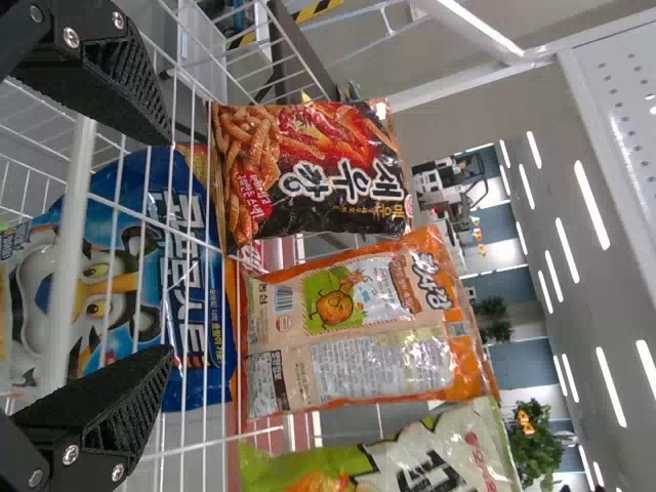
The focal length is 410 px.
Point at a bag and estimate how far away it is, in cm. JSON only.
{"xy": [315, 168], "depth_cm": 38.8}
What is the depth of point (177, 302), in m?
0.386
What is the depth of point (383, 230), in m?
0.418
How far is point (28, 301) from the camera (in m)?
0.382
